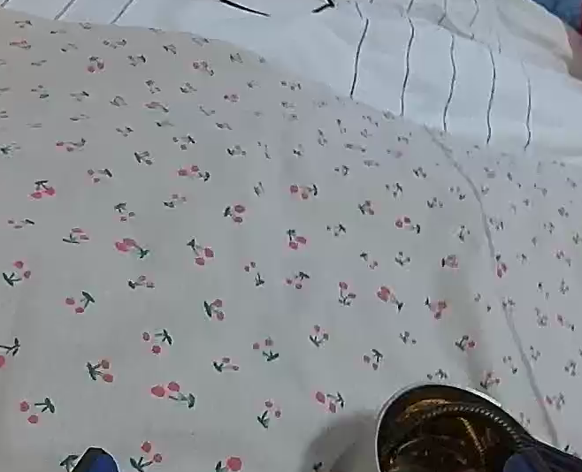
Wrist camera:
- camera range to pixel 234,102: 40.6 centimetres
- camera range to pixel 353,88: 52.0 centimetres
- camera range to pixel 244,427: 22.3 centimetres
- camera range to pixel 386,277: 33.6 centimetres
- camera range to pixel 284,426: 23.2 centimetres
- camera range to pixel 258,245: 31.0 centimetres
